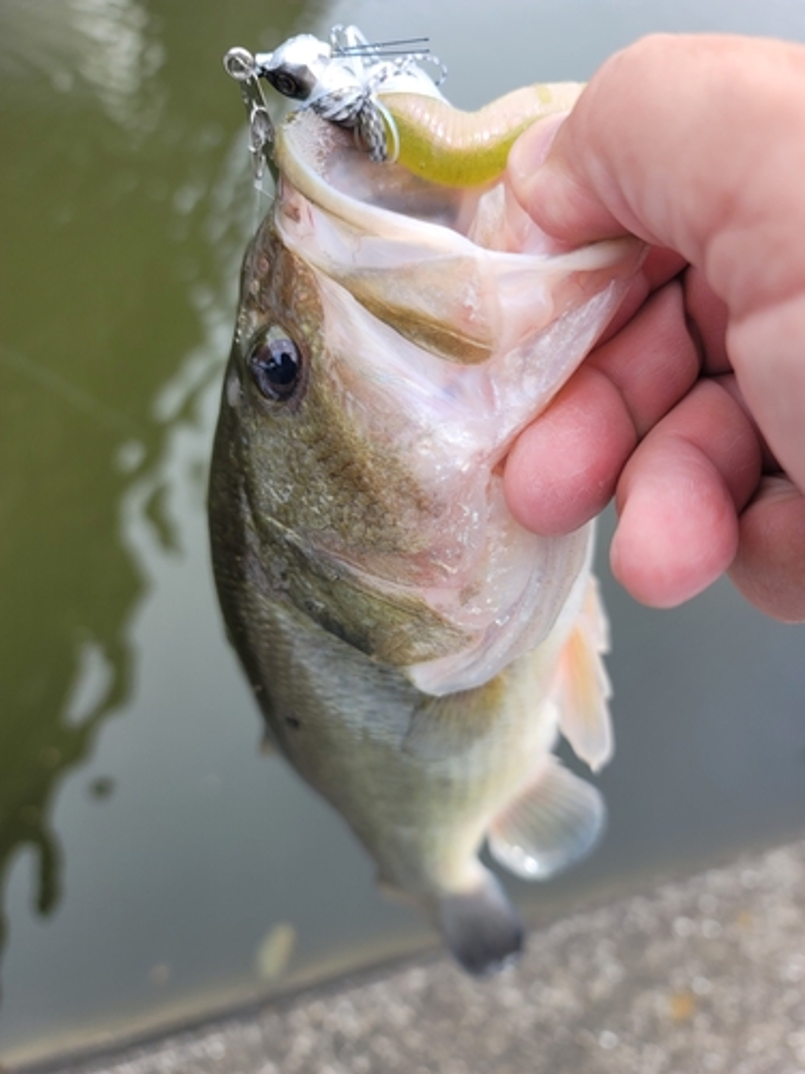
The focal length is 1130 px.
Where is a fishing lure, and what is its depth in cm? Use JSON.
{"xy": [393, 104], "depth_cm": 24.6}
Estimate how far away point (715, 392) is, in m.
0.27
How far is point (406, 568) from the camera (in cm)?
28.8
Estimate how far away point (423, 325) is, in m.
0.25
